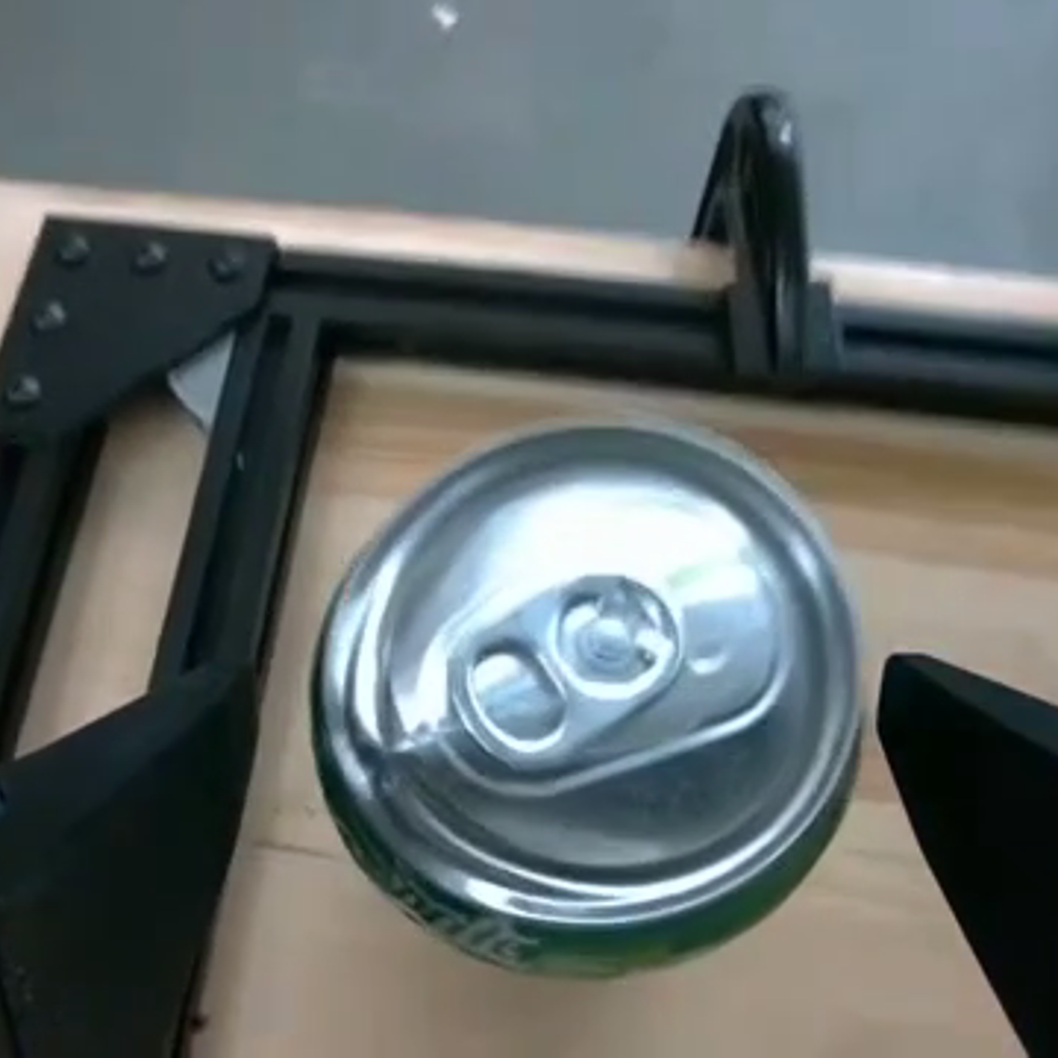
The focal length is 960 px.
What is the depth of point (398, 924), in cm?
20.0
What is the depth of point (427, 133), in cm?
128.2
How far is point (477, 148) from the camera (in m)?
1.27
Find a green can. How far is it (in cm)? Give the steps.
Location: (580, 700)
Endpoints: (586, 427), (586, 971)
Size in pixels = 971 - 427 = 544 px
Actual size ≈ 6.3 cm
Depth = focal length · actual size / size in pixels = 960 · 6.3 / 544 = 11.1 cm
